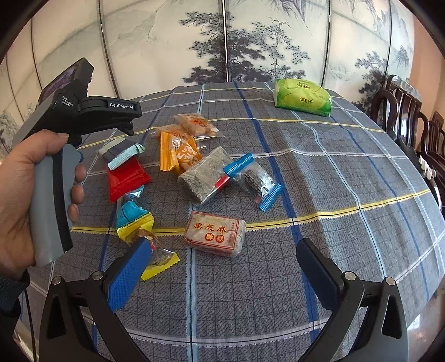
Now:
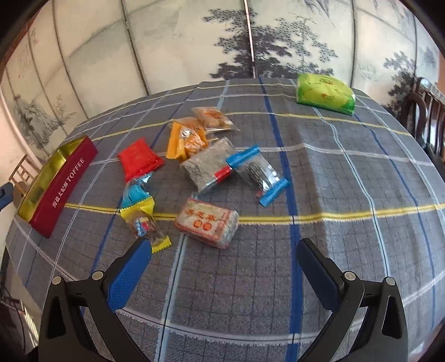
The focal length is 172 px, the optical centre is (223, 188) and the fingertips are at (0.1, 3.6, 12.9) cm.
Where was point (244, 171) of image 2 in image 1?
[242, 179]
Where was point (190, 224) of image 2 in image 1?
[202, 238]
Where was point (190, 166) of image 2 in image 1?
[189, 178]
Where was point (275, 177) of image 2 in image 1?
[271, 182]
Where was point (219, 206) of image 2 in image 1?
[226, 216]
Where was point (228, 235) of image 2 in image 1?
[240, 244]
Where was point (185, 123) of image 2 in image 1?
[171, 131]
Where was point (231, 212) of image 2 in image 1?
[239, 221]
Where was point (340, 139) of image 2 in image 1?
[321, 141]
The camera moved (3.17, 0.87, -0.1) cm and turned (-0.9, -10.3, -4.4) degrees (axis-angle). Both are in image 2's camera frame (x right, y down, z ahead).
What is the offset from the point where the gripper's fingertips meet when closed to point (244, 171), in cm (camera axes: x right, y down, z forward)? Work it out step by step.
Match in image 1: (242, 179)
Lens distortion: small
Without the rotation = (242, 179) rotated by (0.9, 10.3, 4.4) degrees = (275, 179)
Parallax in x = 275 - 244 = 31 px
Pixels from centre = 275 - 223 = 52 px
Depth = (focal length · move right - pixels from centre · move ahead) / parallax = (172 · 3.17 - 52 · (-0.1)) / 31 = (545.24 - (-5.2)) / 31 = 550.44 / 31 = 17.8 cm
Right of the camera = (x - centre x) · depth / focal length = (244 - 223) · 17.8 / 172 = 2.2 cm
Down from the camera = (y - centre y) · depth / focal length = (171 - 188) · 17.8 / 172 = -1.8 cm
Offset = (right, down, depth) - fingertips = (2.2, -1.8, 17.8) - (0.1, 3.6, 12.9) = (2.1, -5.4, 4.9) cm
Between the fingers? no
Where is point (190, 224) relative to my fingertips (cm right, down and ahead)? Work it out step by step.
Match in image 1: (202, 238)
Lens distortion: small
Without the rotation = (202, 238) rotated by (0.9, 10.3, 4.4) degrees = (229, 234)
Parallax in x = 229 - 190 = 39 px
Pixels from centre = 229 - 223 = 6 px
Depth = (focal length · move right - pixels from centre · move ahead) / parallax = (172 · 3.17 - 6 · (-0.1)) / 39 = (545.24 - (-0.6)) / 39 = 545.84 / 39 = 14.0 cm
Right of the camera = (x - centre x) · depth / focal length = (190 - 223) · 14.0 / 172 = -2.7 cm
Down from the camera = (y - centre y) · depth / focal length = (224 - 188) · 14.0 / 172 = 2.9 cm
Offset = (right, down, depth) - fingertips = (-2.7, 2.9, 14.0) - (0.1, 3.6, 12.9) = (-2.8, -0.7, 1.1) cm
Between the fingers? maybe
